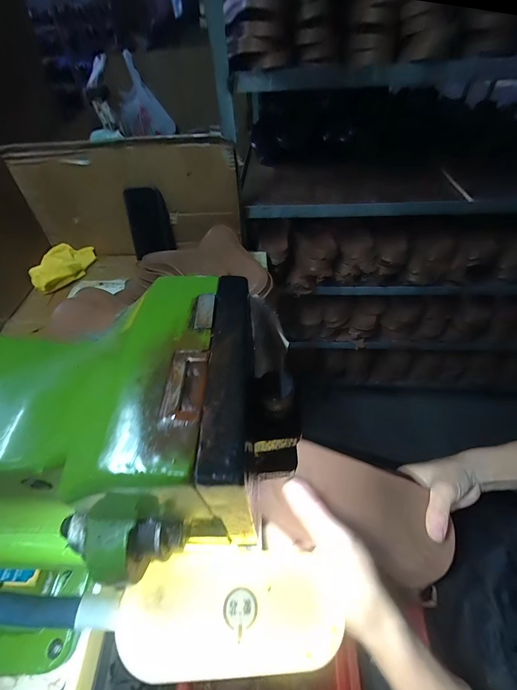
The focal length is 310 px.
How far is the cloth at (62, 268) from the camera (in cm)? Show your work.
Opposite edges: (31, 281), (94, 248)
Physical size ≈ 16.6 cm
Size in pixels = √((94 − 31)² + (281 − 248)²) = 71 px
Depth = focal length × physical size ÷ size in pixels = 310 × 16.6 ÷ 71 = 72.5 cm
